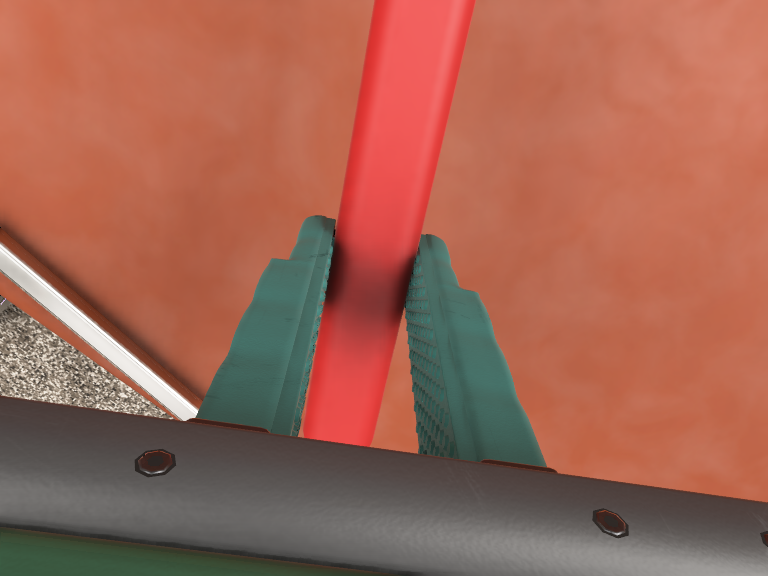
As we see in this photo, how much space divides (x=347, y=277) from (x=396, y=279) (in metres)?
0.016

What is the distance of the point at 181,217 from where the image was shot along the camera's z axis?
285 millimetres

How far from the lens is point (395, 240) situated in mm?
180

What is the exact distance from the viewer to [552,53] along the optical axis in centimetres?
25.5

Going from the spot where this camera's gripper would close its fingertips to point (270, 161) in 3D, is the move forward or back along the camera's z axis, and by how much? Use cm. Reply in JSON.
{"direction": "forward", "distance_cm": 6.6}

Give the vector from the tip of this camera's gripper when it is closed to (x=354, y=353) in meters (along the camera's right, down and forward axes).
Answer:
(-0.005, 0.034, -0.011)

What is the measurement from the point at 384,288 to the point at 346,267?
0.014m

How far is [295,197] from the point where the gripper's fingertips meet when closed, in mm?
89

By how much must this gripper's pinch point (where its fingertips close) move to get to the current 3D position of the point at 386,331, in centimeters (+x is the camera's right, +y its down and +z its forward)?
(0.6, 2.7, -1.3)

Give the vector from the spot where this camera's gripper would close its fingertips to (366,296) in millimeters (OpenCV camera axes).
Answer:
(-1, 15, -20)

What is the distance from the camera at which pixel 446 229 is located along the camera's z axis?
0.948 feet

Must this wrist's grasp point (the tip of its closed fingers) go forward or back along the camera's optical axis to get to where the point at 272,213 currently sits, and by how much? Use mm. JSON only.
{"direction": "forward", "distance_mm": 77}

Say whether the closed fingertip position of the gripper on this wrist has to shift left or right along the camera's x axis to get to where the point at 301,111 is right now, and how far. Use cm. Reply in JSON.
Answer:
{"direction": "left", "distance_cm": 3.4}

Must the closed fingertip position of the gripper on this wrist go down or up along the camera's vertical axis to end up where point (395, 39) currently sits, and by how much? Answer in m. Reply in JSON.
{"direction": "up", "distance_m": 0.057}

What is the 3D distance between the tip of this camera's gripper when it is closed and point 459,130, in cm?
9.6

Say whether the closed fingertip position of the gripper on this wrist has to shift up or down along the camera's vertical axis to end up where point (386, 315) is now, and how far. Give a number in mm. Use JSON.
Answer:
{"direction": "down", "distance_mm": 21}

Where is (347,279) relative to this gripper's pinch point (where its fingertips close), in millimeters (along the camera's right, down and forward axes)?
(-7, 9, -22)

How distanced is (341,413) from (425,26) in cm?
13.2

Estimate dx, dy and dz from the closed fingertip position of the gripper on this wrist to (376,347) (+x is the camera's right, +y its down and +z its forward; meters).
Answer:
(0.002, 0.032, -0.011)

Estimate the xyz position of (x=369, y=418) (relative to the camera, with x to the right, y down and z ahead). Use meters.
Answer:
(-0.005, 0.048, 0.210)
